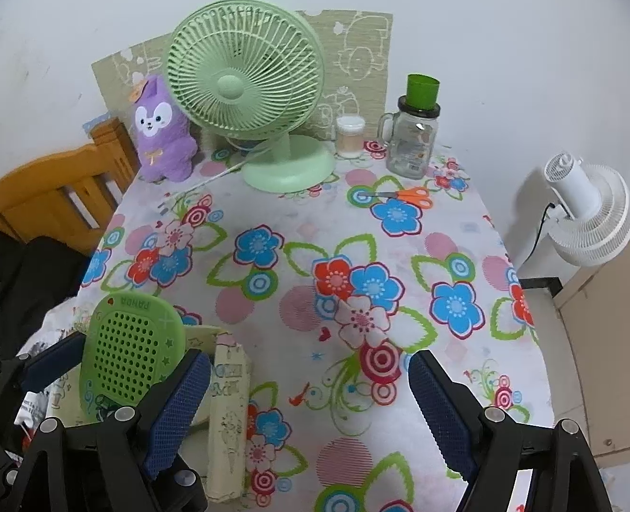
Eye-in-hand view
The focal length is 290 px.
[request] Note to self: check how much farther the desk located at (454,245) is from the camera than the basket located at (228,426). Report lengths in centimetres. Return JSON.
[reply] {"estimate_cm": 20.4}
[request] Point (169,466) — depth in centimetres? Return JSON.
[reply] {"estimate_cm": 6.3}
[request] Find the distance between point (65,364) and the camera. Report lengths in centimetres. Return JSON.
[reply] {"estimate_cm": 11.5}
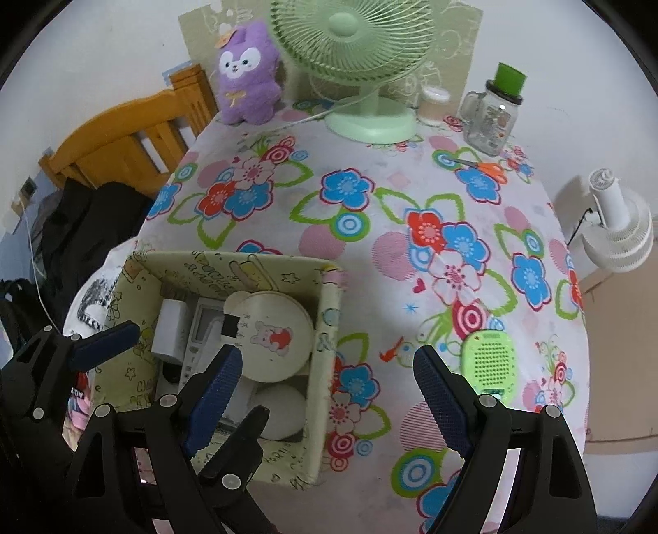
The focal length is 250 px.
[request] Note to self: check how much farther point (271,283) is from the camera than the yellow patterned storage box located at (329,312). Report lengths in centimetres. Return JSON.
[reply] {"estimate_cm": 3.9}
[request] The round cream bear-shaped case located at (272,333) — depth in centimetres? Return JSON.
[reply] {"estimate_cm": 18.9}
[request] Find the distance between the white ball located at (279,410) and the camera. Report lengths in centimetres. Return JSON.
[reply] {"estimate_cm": 19.1}
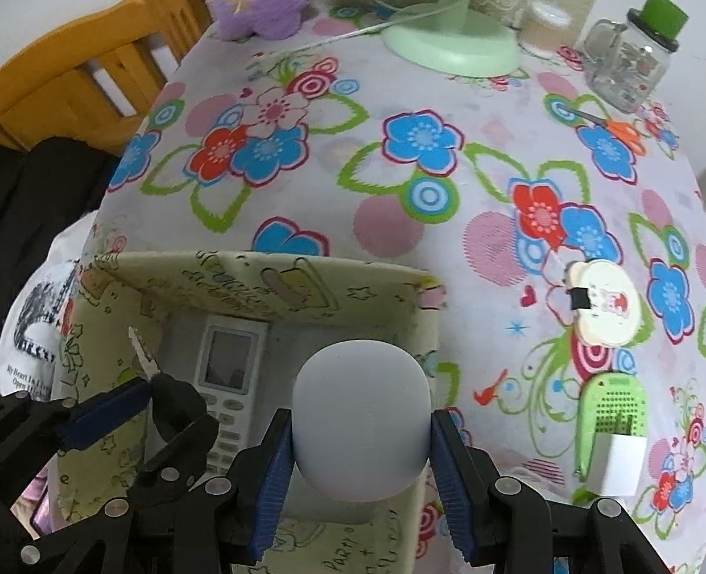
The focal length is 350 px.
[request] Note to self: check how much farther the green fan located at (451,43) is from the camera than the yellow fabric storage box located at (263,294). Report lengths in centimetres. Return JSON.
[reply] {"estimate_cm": 13.8}
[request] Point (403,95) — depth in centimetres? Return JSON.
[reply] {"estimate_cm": 31.4}
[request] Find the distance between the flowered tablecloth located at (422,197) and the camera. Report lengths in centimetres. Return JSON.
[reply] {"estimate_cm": 27.1}
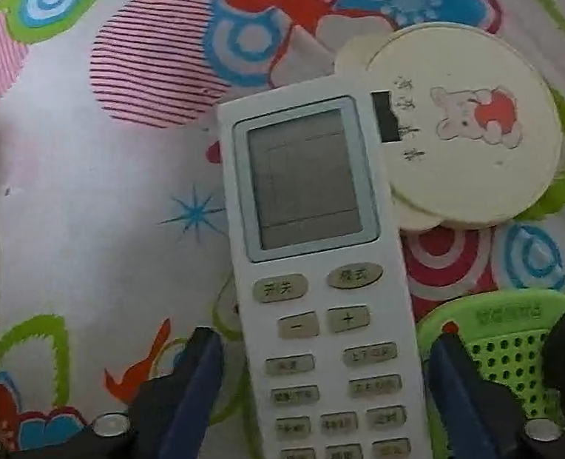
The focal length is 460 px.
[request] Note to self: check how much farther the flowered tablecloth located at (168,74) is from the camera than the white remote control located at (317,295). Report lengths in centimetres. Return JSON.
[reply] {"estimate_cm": 3.7}
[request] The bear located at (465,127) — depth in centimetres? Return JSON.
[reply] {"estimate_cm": 13.4}
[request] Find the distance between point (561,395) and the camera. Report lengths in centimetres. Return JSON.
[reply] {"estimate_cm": 11.2}
